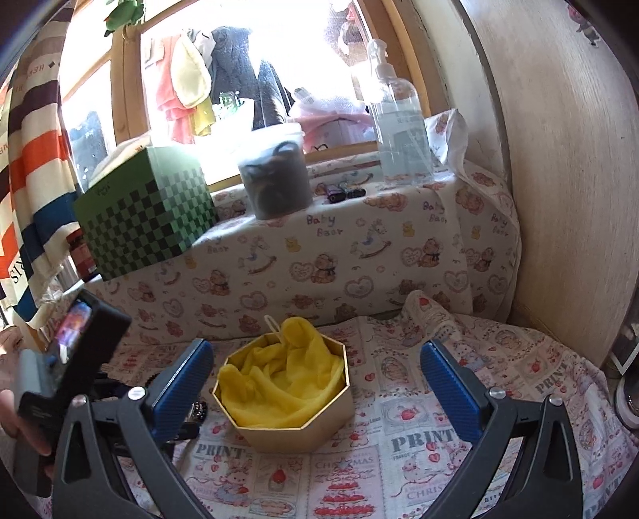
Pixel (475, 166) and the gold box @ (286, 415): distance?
around 36.5 cm
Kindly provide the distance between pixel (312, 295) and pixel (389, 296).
around 9.7 cm
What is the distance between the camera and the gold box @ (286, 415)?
around 17.3 cm
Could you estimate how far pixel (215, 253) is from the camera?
around 27.1 cm
